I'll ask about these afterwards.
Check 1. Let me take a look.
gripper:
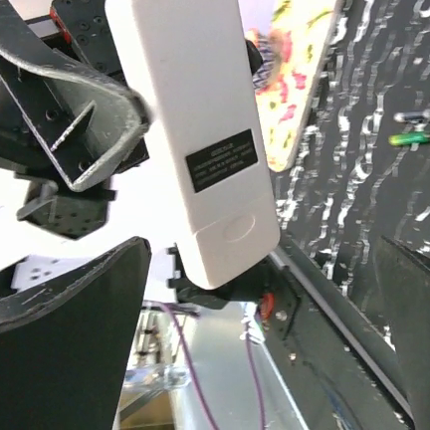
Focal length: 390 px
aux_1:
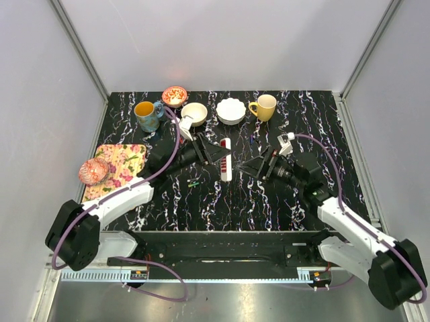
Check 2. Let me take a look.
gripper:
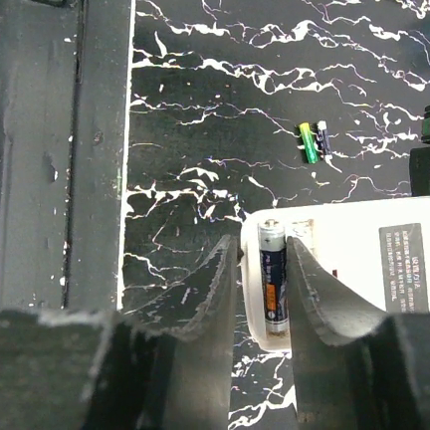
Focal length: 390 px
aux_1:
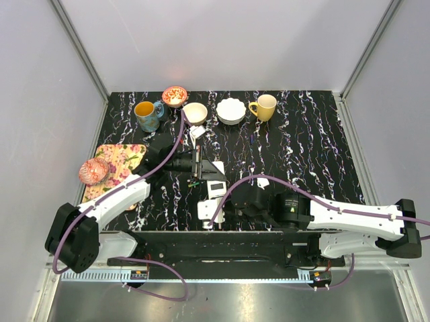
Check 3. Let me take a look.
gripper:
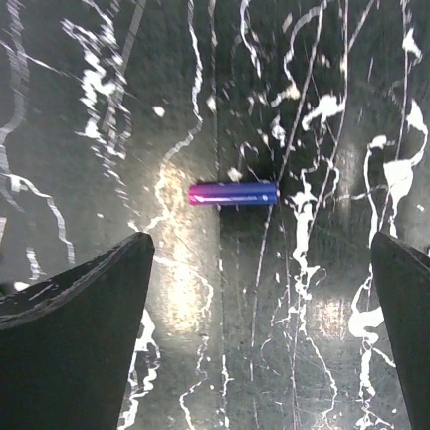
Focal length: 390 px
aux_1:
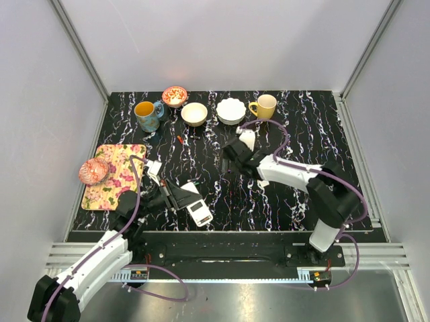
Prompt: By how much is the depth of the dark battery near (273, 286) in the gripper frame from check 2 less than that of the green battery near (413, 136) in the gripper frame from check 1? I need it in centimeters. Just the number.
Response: 22.2

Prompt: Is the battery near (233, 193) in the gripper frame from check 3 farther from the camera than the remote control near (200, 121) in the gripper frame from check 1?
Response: yes

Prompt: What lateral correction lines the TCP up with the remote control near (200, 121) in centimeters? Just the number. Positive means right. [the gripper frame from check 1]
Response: -2.5

